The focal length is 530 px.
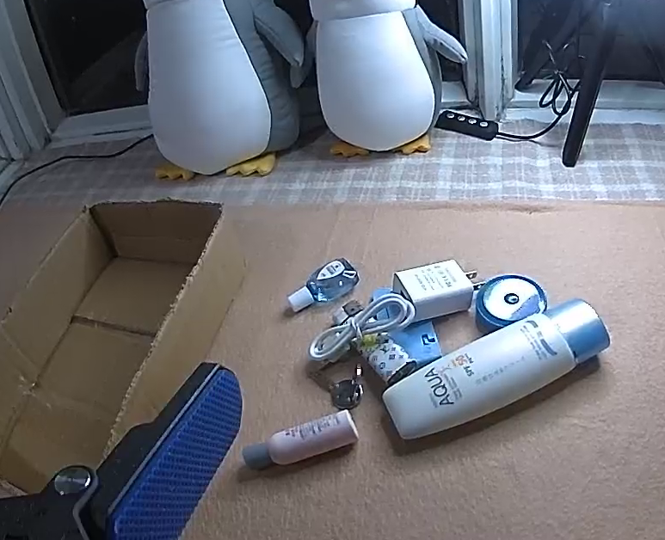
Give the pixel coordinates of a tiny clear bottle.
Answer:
[326, 285]

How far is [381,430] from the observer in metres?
0.321

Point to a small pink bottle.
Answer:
[305, 436]

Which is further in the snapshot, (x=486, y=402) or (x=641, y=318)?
(x=641, y=318)

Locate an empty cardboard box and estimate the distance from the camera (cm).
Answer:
(21, 392), 38.8 cm

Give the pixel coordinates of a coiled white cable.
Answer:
[356,327]

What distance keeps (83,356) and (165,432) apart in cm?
37.2

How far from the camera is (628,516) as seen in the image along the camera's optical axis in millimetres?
238

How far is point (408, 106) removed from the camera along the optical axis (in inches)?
19.31

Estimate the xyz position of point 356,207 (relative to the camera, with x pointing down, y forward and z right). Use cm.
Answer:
(-5.7, 48.3, 2.2)

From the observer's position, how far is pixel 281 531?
286 millimetres

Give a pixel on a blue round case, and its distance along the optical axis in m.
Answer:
(510, 301), 0.351 m

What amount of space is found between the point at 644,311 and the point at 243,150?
0.416 m

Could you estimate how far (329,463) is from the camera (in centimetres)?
31.2

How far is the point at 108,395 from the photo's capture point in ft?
1.245

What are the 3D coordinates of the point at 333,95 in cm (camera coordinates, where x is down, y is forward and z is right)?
(-17.0, 50.3, -0.3)

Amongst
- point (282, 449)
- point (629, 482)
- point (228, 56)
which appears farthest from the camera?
point (228, 56)

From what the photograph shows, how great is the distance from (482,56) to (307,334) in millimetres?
340

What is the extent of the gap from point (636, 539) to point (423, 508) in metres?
0.120

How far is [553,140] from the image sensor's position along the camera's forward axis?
500mm

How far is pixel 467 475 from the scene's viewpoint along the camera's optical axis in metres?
0.285

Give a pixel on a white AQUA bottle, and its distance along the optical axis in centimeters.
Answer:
(494,378), 29.9 centimeters

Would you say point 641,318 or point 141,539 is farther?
point 641,318
